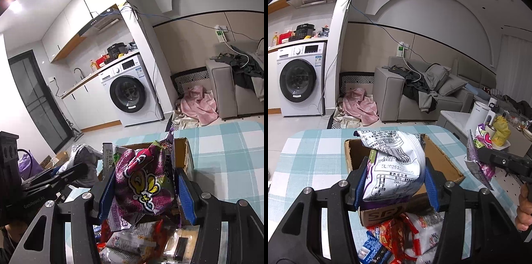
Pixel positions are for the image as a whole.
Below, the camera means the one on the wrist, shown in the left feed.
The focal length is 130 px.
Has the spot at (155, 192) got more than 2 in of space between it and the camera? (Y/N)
Y
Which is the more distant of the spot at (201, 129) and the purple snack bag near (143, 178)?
The spot at (201, 129)
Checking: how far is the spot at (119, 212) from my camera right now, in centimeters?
~9.6 cm
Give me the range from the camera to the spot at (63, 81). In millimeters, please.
~2240 mm
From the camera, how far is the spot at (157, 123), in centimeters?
~159.6 cm
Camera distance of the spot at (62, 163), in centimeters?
~120.2 cm
